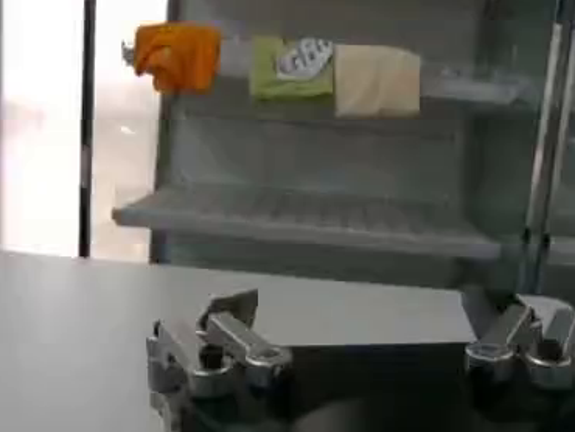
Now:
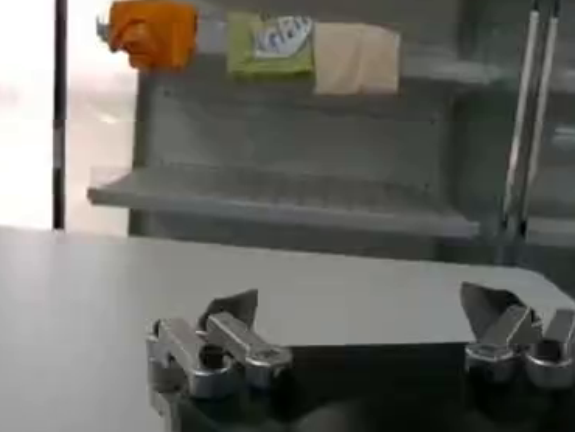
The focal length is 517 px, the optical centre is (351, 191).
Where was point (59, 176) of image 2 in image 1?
[86, 196]
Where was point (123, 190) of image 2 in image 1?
[146, 210]
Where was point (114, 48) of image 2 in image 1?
[139, 72]
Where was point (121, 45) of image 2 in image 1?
[147, 69]
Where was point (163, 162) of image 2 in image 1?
[186, 182]
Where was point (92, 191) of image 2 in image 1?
[116, 212]
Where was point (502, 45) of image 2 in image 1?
[521, 65]
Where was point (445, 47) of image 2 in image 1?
[464, 68]
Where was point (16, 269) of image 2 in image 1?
[51, 296]
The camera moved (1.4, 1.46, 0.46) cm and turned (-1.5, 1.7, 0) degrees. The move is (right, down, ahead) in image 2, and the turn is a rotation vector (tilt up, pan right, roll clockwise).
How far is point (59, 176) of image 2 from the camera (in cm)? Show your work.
Same point in image 1: (86, 196)
Lens distortion: small
With the camera's turn undone = (86, 196) rotated by (1.5, -1.7, 0) degrees = (66, 182)
Parallax in x = 66 - 59 = 7 px, too small to triangulate
Depth ≈ 105.3 cm
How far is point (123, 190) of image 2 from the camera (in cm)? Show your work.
Same point in image 1: (146, 210)
Lens distortion: small
With the camera's turn undone = (146, 210) rotated by (1.5, -1.7, 0) degrees = (128, 197)
Parallax in y = 197 - 190 = 7 px, too small to triangulate
Depth ≈ 116.8 cm
